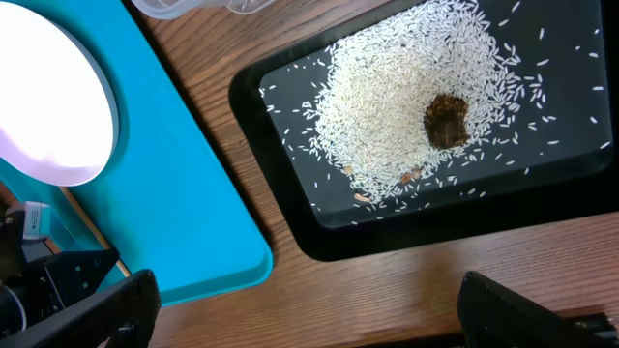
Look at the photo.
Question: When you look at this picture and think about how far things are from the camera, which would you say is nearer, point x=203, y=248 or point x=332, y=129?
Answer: That's point x=332, y=129.

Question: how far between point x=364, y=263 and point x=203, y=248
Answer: Approximately 7.6 inches.

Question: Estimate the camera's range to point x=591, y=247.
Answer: Depth: 10.7 inches.

